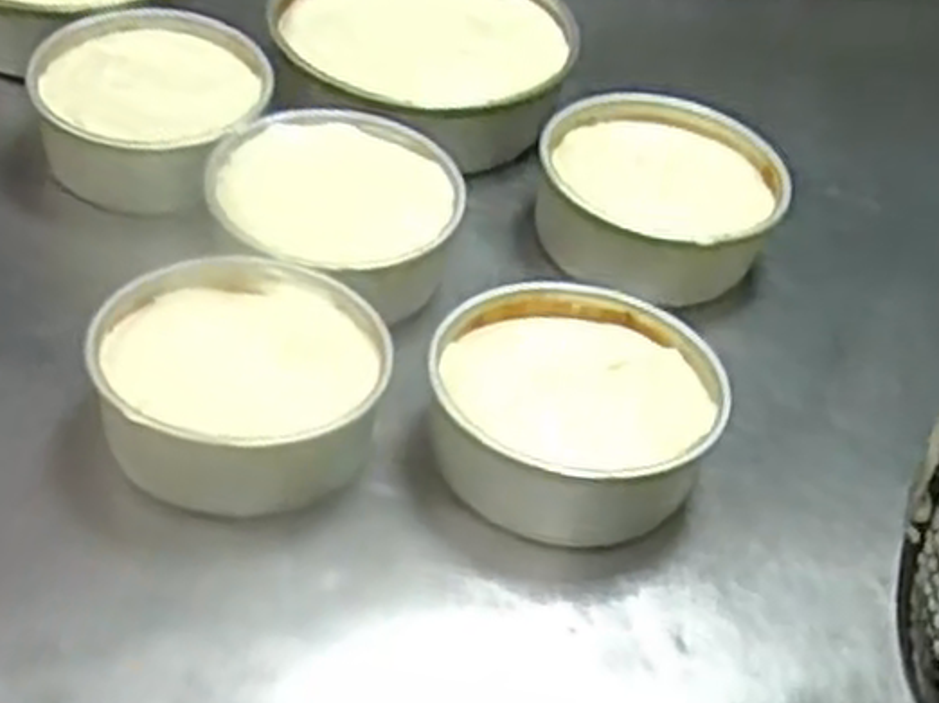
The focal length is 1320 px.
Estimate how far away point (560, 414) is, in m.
0.814
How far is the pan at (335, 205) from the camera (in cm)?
98.4
